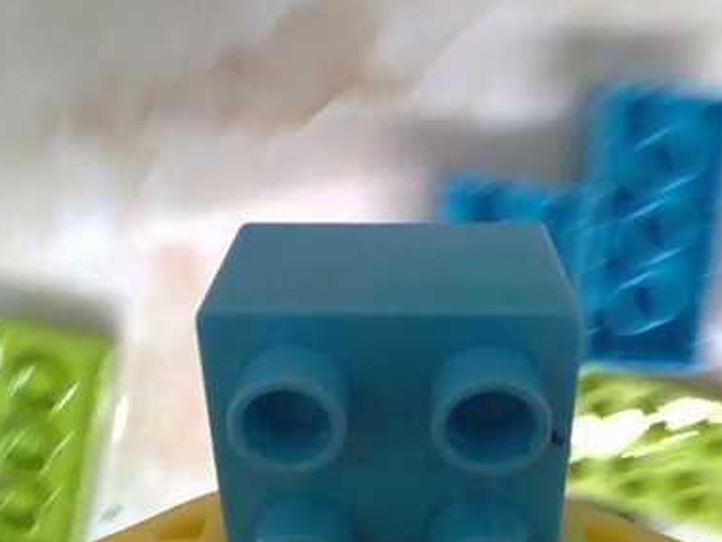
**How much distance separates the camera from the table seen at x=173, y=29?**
17.6 centimetres

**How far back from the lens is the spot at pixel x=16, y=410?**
19.3 centimetres

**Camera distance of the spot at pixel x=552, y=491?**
6.8 centimetres

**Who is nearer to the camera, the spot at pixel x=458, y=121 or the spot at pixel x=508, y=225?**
the spot at pixel x=508, y=225

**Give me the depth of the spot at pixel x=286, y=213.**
18.5 centimetres

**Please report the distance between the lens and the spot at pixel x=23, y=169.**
18.2 centimetres

